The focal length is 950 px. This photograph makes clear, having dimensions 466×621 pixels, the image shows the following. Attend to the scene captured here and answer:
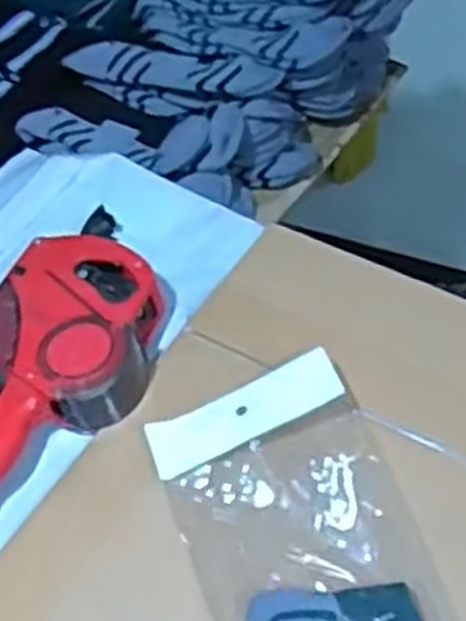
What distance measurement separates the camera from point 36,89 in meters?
1.065

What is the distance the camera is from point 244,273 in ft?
2.419

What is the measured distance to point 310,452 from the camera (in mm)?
621

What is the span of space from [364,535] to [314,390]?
0.348 ft

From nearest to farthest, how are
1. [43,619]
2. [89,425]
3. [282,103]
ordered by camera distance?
[43,619] < [89,425] < [282,103]

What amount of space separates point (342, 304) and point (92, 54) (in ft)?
1.350

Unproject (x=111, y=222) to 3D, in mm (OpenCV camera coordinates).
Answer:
(-98, -71, 775)

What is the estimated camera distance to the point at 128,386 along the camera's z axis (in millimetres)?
679

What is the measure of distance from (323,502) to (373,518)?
0.034 meters

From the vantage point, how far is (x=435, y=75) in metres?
1.751

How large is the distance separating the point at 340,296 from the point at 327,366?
0.244 feet

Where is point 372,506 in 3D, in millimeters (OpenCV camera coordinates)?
(87, 122, 590)

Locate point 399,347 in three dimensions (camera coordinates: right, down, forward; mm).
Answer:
(121, 27, 690)

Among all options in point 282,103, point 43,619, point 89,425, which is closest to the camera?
point 43,619

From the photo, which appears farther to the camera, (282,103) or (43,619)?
(282,103)

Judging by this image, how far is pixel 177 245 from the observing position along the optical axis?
2.594 ft

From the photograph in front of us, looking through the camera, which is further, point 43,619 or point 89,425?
point 89,425

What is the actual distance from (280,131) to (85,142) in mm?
196

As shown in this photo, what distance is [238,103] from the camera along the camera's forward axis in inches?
36.77

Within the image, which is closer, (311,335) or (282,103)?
(311,335)

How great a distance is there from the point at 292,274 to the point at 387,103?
115.6 cm

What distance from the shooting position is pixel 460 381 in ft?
2.222

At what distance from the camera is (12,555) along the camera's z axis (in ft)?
2.012
